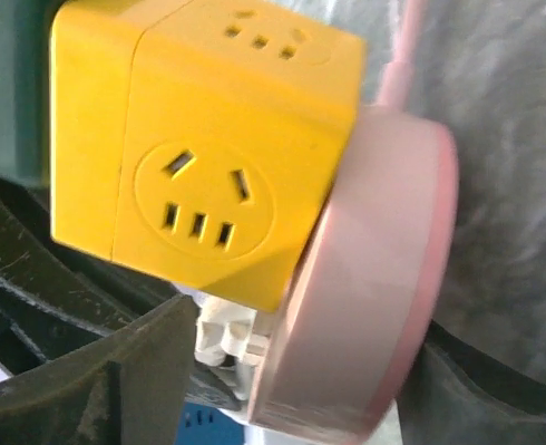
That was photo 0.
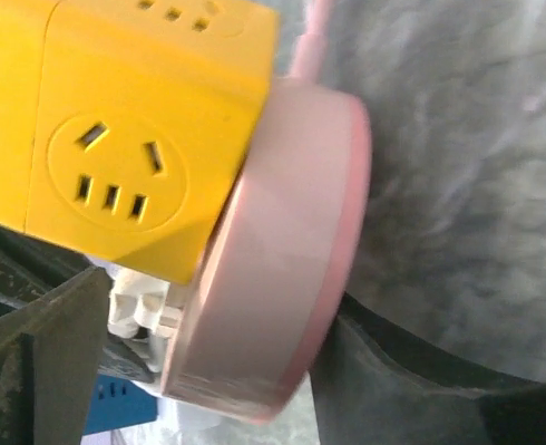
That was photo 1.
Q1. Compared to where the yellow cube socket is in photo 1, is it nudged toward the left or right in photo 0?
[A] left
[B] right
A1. B

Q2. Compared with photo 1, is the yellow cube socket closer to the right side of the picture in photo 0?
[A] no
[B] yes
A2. B

